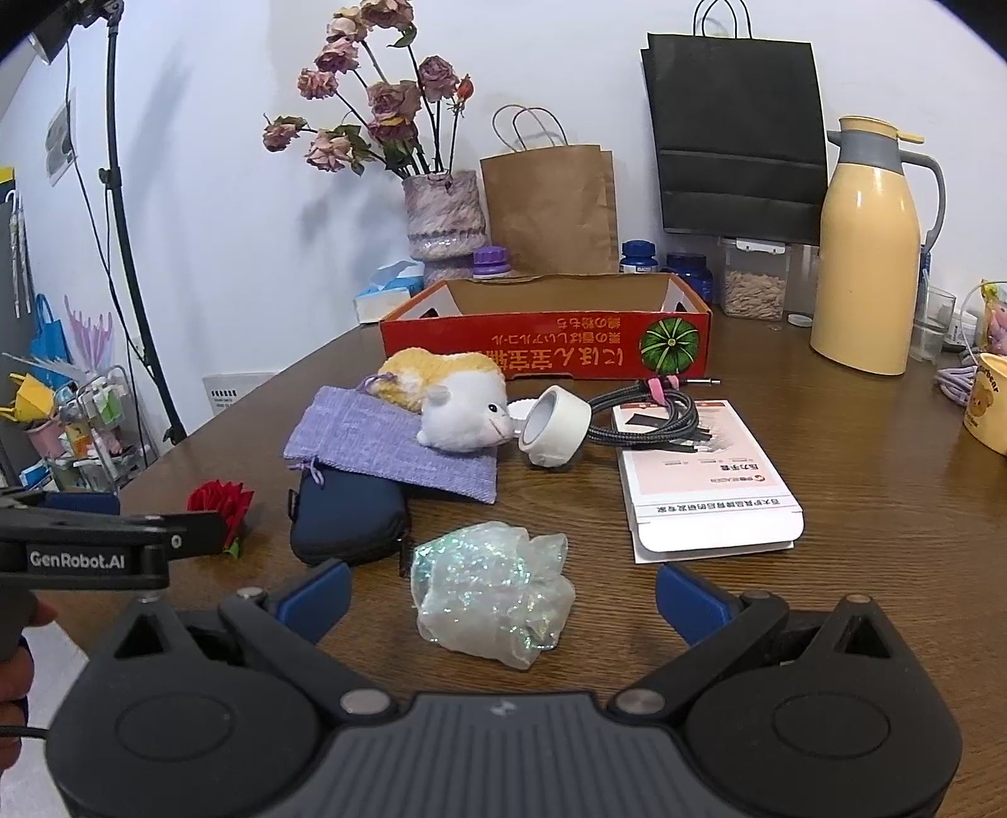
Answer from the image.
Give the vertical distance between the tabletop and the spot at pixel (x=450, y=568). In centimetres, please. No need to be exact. approx. 5 cm
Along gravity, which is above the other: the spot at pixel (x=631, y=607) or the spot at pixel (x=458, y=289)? the spot at pixel (x=458, y=289)
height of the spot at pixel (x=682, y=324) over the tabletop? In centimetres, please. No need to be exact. approx. 6 cm
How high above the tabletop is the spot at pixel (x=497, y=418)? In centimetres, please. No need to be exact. approx. 4 cm
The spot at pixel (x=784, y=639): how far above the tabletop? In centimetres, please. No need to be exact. approx. 10 cm
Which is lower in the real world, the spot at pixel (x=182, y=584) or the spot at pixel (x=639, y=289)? the spot at pixel (x=182, y=584)
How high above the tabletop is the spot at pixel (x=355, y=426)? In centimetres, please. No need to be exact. approx. 5 cm
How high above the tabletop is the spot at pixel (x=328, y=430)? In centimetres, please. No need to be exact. approx. 5 cm
